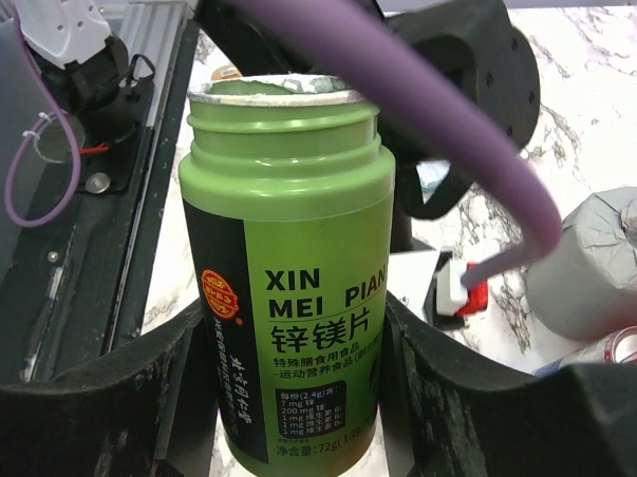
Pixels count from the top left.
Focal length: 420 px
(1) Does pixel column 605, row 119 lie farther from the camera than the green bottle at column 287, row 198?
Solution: yes
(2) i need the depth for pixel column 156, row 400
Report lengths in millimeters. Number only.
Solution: 80
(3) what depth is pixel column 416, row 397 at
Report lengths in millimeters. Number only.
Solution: 84
